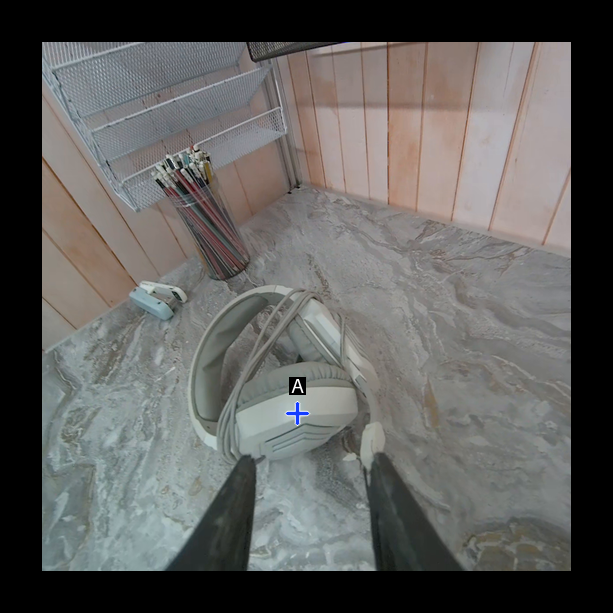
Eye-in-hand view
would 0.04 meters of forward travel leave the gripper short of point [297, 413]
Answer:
Yes
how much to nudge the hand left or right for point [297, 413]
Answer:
Left by 0.008 meters
